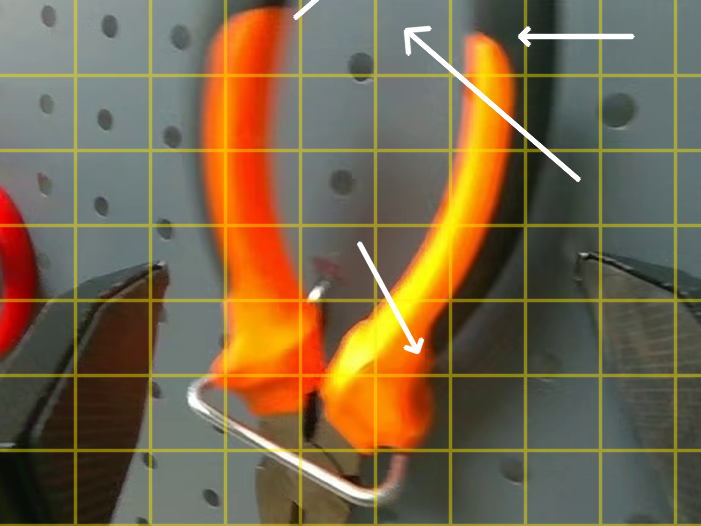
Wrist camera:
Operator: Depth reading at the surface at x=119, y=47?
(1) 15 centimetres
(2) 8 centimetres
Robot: (1) 15 centimetres
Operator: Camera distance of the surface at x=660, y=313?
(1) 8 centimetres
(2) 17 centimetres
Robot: (1) 8 centimetres
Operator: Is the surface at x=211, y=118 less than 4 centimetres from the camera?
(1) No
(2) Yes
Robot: (1) No
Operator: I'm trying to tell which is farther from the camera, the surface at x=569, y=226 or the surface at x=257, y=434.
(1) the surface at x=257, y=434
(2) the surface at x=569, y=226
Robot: (1) the surface at x=257, y=434
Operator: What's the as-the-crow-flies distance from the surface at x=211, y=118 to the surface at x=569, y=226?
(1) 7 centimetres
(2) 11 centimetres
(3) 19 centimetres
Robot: (1) 7 centimetres
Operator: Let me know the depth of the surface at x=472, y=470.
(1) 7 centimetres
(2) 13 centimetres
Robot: (2) 13 centimetres
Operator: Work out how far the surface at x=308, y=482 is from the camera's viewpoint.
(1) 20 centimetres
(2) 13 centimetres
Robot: (2) 13 centimetres
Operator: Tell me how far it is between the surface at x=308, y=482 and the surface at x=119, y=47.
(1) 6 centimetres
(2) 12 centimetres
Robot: (2) 12 centimetres
